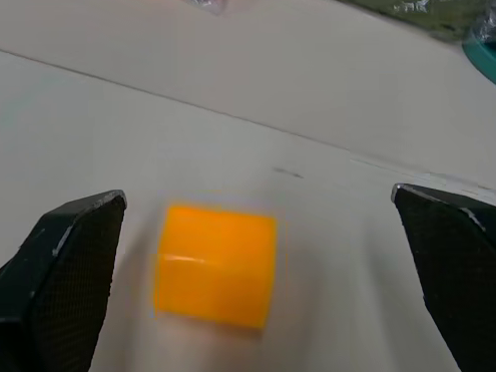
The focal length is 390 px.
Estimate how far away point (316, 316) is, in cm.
11.6
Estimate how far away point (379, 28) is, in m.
0.28
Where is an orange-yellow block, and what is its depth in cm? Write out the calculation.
Pixel: (213, 265)
Edge pixels: (156, 258), (274, 275)
Apparent size = √((274 − 156)² + (275 − 258)²) = 119 px
True size ≈ 3.0 cm
Distance = focal length × true size ÷ apparent size = 390 × 3.0 ÷ 119 = 9.8 cm
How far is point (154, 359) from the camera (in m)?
0.10
